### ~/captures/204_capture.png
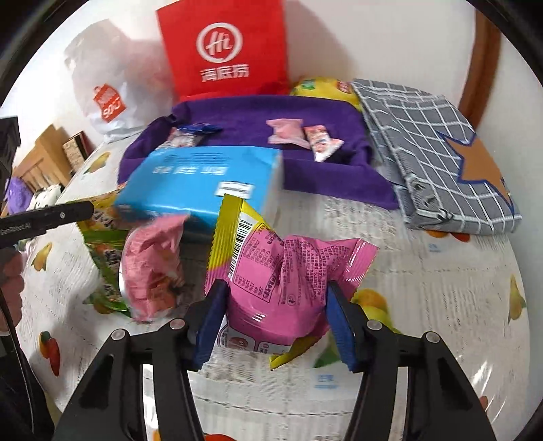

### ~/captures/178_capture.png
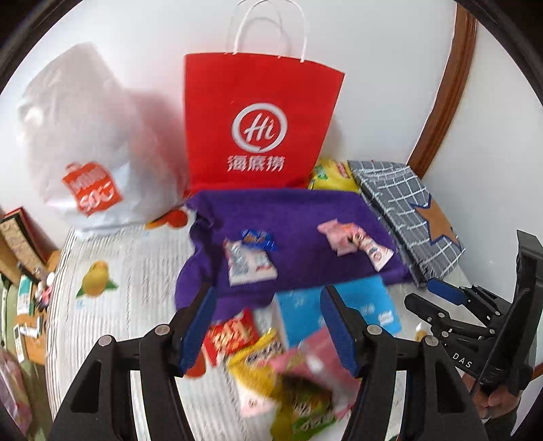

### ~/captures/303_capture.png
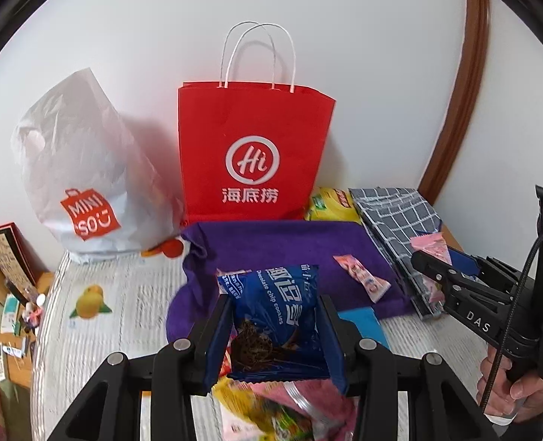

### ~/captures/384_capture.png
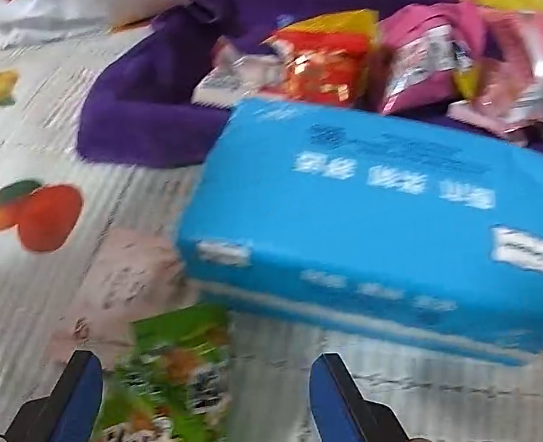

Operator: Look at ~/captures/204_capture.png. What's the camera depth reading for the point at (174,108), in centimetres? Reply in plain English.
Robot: Along the camera's viewing axis, the point at (174,108) is 32.8 centimeters out.
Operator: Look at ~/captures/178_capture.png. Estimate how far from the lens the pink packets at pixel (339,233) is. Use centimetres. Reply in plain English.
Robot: The pink packets at pixel (339,233) have a depth from the camera of 34.4 centimeters.
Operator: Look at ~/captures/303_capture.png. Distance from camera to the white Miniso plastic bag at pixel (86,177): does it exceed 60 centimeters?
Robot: no
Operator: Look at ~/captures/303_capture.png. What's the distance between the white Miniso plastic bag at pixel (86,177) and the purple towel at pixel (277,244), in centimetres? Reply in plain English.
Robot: The distance separating the white Miniso plastic bag at pixel (86,177) and the purple towel at pixel (277,244) is roughly 34.2 centimeters.
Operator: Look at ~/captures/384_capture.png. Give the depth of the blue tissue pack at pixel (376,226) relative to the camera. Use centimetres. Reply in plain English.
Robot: The photo places the blue tissue pack at pixel (376,226) at a depth of 15.6 centimeters.
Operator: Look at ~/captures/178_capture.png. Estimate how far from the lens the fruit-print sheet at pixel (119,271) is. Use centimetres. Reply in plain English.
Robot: Measured from the camera, the fruit-print sheet at pixel (119,271) is 26.0 centimeters away.
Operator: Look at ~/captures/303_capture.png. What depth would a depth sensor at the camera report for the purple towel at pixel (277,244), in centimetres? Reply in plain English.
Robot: Measured from the camera, the purple towel at pixel (277,244) is 42.6 centimeters away.
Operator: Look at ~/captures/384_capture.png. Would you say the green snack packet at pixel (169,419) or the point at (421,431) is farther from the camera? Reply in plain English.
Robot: Given the green snack packet at pixel (169,419) and the point at (421,431), the farther one from the lens is the point at (421,431).
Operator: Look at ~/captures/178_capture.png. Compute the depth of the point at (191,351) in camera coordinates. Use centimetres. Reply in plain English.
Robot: The point at (191,351) is at a depth of 7.2 centimeters.
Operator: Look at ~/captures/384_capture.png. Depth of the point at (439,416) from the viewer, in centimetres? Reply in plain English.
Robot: Looking through the camera, the point at (439,416) is about 16.6 centimeters away.
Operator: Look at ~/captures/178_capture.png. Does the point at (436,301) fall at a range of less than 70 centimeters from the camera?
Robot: yes
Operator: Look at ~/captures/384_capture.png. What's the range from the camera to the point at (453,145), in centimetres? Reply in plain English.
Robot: The depth of the point at (453,145) is 17.7 centimeters.
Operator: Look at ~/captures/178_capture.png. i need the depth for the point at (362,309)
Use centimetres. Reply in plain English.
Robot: The camera's distance to the point at (362,309) comes out to 21.7 centimeters.
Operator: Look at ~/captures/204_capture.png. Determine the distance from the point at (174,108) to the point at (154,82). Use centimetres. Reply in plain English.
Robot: Between the point at (174,108) and the point at (154,82), the distance is 9.3 centimeters.
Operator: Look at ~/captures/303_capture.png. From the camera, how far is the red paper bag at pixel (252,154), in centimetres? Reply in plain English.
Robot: The red paper bag at pixel (252,154) has a depth from the camera of 34.7 centimeters.
